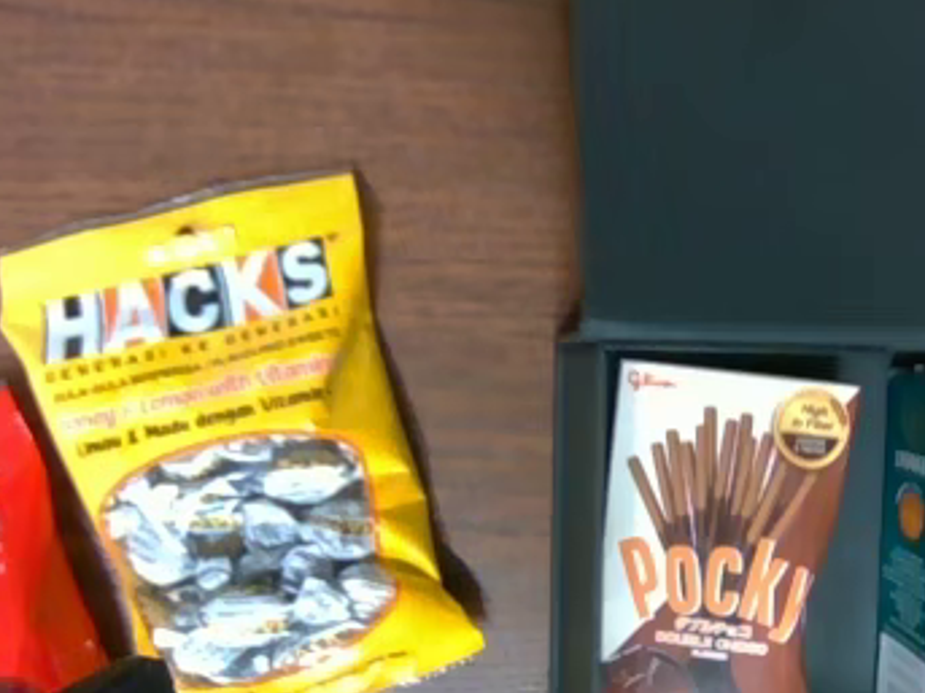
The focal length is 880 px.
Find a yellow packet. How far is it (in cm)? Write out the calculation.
Position in the image: (187, 327)
Edge pixels: (85, 501), (395, 415)
Apparent size = √((395 − 85)² + (501 − 415)²) = 322 px
Actual size ≈ 9.4 cm
Depth = focal length × actual size ÷ apparent size = 880 × 9.4 ÷ 322 = 25.7 cm
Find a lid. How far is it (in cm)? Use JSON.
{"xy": [912, 165], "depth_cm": 24.3}
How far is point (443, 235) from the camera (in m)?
0.290
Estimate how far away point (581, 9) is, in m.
0.253
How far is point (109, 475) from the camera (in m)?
0.259
